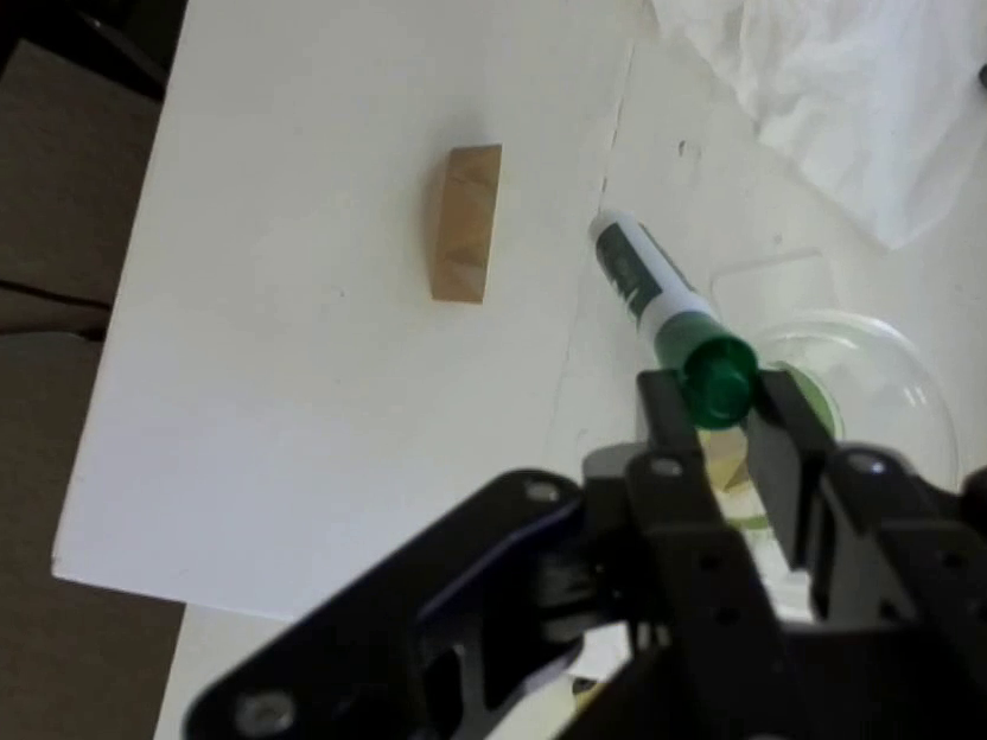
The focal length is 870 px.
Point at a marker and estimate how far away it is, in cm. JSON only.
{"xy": [698, 350], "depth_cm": 17.1}
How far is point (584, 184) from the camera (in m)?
0.369
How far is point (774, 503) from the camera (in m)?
0.148
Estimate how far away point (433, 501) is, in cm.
36.0
